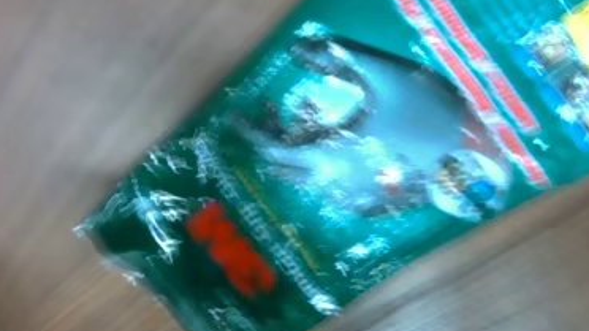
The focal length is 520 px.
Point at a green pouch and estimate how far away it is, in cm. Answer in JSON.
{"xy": [456, 81], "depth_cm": 22.1}
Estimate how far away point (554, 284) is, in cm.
26.0
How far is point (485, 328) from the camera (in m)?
0.284
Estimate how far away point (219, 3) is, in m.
0.268
